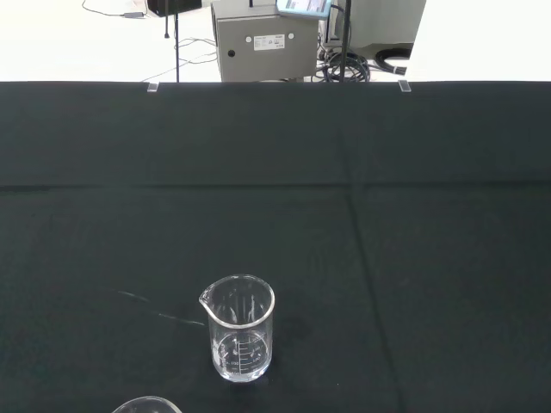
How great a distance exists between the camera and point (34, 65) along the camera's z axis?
2.488 meters

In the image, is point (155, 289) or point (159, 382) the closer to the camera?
point (159, 382)

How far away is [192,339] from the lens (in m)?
0.593

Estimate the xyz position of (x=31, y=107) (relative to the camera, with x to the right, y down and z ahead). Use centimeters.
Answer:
(-45.0, -18.2, 97.0)

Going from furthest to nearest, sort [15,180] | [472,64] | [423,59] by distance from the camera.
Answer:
1. [423,59]
2. [472,64]
3. [15,180]

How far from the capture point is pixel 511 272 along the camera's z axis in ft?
2.225

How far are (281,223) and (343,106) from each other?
1.149ft

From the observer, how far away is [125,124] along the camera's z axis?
93.3 centimetres

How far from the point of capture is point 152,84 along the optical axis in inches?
41.12

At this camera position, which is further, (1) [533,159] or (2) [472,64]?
(2) [472,64]

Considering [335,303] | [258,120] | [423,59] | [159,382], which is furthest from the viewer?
[423,59]

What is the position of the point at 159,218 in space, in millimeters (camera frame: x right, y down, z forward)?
(-168, 15, 746)

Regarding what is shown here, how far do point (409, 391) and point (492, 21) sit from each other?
4.944 ft

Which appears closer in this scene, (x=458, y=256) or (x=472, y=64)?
(x=458, y=256)

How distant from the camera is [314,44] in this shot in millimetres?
2049

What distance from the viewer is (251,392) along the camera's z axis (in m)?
0.545

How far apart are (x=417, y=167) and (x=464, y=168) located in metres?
0.074

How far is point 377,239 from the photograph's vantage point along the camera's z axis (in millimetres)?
718

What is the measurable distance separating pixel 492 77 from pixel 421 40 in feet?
1.369

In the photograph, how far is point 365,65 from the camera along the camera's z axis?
8.166 feet

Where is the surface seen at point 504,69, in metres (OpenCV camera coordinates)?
(0.724, -0.442, 1.695)

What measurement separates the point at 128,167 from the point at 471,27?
142.3 cm

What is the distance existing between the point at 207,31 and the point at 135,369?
2480mm
